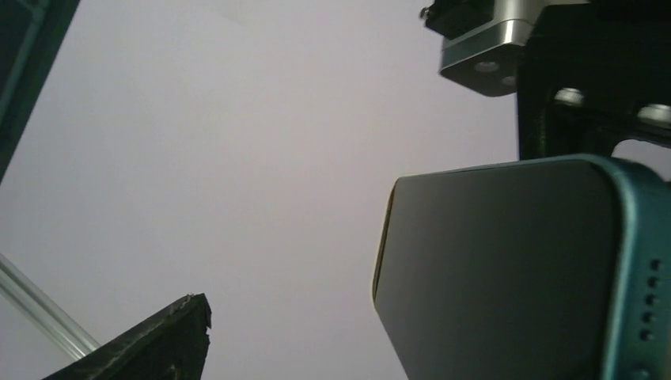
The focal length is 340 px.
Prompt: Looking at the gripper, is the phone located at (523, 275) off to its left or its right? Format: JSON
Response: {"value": "right"}

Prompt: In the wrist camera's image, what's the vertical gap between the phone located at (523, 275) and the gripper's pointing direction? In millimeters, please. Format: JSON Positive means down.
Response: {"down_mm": -25}

